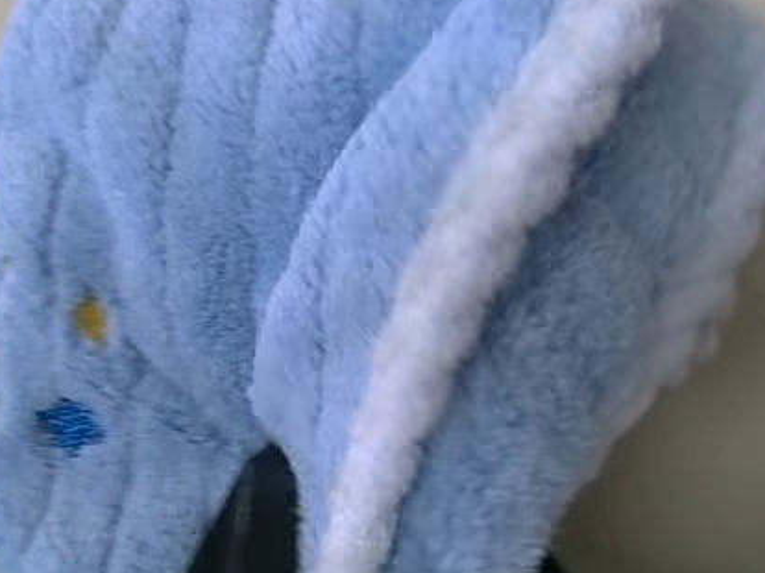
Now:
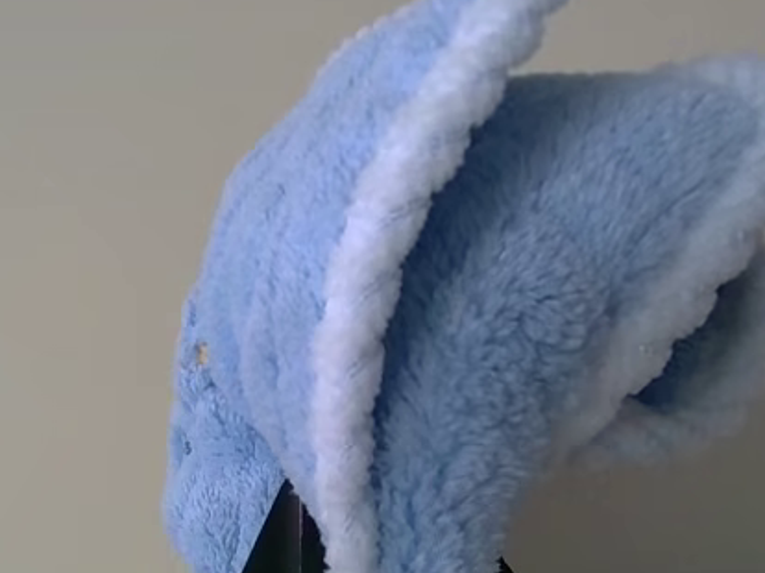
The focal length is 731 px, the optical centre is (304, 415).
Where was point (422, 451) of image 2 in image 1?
moved
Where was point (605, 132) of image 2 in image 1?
moved
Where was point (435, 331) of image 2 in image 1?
moved
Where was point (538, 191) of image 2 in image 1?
moved
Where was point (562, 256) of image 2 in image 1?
moved
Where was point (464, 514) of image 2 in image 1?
moved
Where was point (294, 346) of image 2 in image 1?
moved
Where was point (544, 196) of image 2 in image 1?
moved
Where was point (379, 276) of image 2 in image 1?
moved
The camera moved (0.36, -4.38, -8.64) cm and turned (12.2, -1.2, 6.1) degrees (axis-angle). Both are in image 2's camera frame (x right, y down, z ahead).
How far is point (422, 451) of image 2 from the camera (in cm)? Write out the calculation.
Match in image 1: it moved, so can't triangulate
Depth: about 8.7 cm
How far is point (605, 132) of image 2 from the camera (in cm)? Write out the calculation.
Match in image 1: it moved, so can't triangulate
Depth: about 8.6 cm
